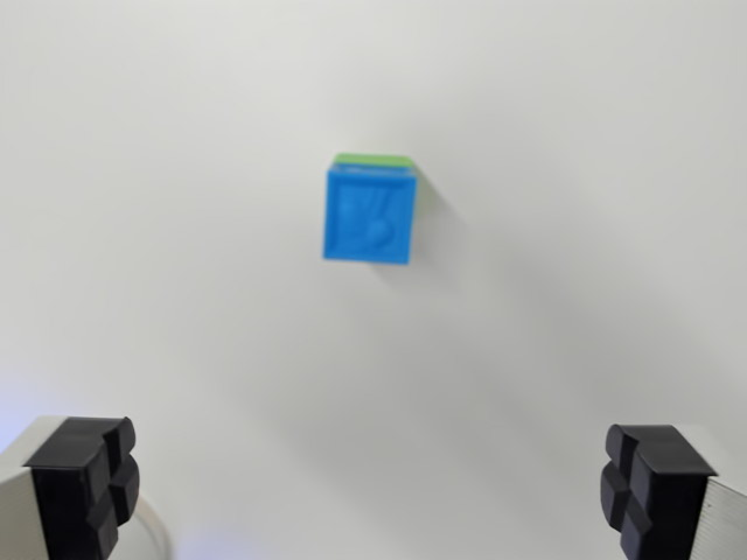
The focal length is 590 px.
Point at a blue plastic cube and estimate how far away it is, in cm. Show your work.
Pixel: (369, 187)
Endpoints: (327, 205), (412, 211)
Size in pixels = √((412 - 327)² + (211 - 205)²) = 85 px
Physical size ≈ 5.1 cm
Depth = focal length · physical size / size in pixels = 590 · 5.1 / 85 = 35.4 cm
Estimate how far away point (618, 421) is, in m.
0.514
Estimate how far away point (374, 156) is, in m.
0.433
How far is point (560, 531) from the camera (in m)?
0.544
